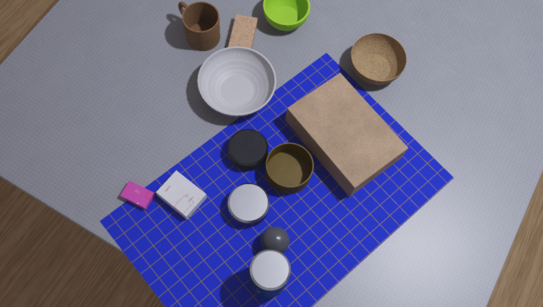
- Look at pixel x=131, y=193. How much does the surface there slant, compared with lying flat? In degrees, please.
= 0
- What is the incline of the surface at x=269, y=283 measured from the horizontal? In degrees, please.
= 0
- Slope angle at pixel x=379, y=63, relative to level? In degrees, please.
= 0
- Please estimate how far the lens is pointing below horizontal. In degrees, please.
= 68
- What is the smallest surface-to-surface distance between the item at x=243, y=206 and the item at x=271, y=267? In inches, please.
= 3
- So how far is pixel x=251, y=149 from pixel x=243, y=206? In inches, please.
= 5
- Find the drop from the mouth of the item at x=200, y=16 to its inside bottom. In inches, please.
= 3
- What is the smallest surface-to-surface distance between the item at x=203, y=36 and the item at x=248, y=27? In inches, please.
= 1
